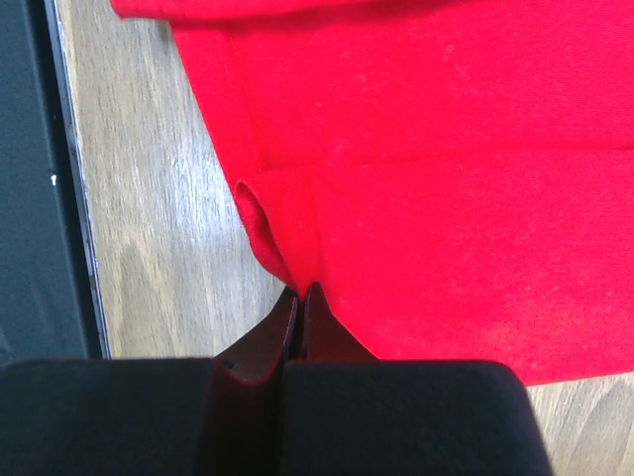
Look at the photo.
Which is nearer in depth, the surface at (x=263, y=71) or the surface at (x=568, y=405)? surface at (x=263, y=71)
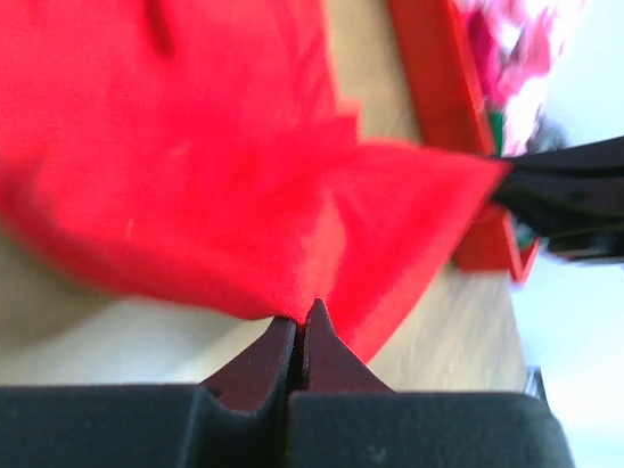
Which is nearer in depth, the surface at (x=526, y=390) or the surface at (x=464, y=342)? surface at (x=464, y=342)
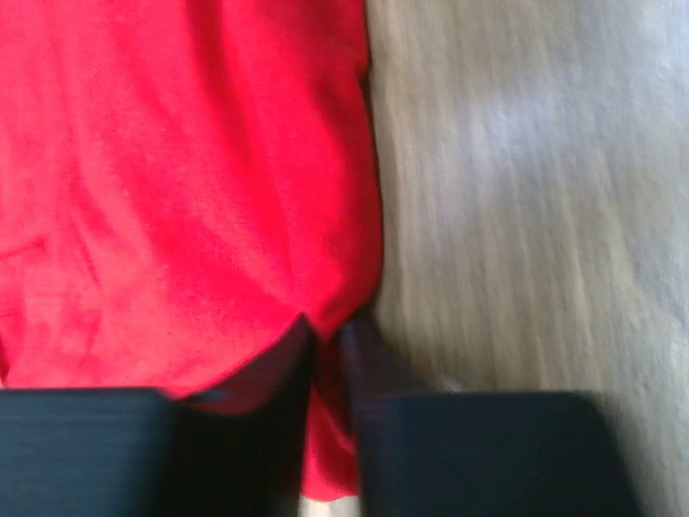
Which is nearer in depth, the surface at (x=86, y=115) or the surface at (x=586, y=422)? surface at (x=586, y=422)
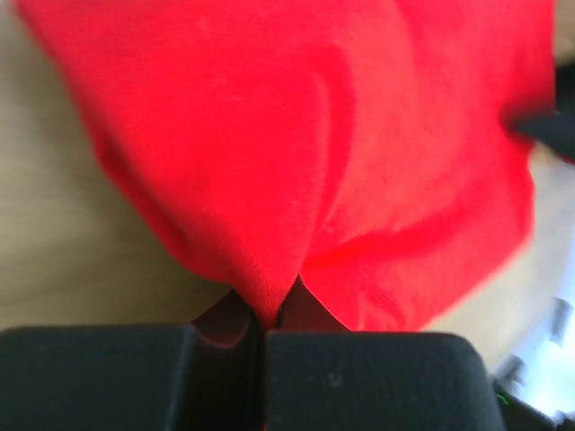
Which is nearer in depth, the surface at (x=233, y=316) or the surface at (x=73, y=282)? surface at (x=233, y=316)
